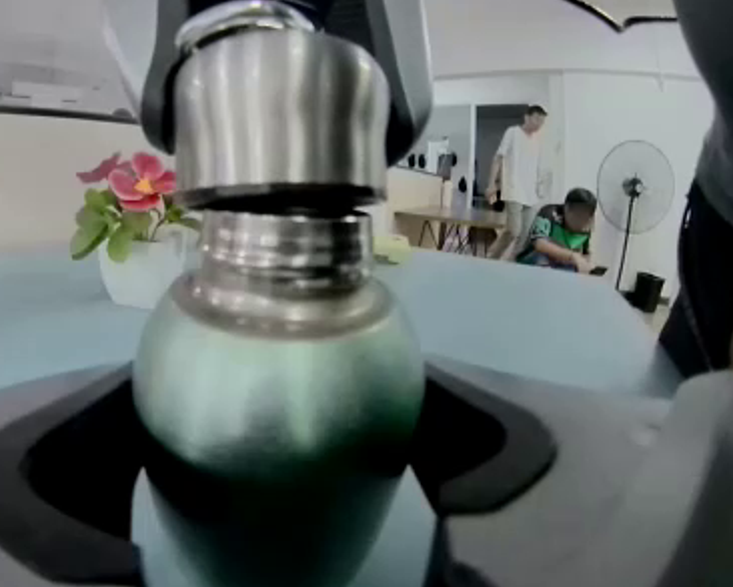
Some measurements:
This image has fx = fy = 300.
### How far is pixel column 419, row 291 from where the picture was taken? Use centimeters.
About 41.0 centimeters

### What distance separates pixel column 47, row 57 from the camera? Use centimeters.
About 188.2 centimeters

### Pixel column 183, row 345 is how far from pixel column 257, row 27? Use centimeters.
About 7.3 centimeters

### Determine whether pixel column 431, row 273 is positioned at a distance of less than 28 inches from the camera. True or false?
True

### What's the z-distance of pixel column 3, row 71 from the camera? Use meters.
About 1.564 meters

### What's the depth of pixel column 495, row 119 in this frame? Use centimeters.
About 392.9 centimeters

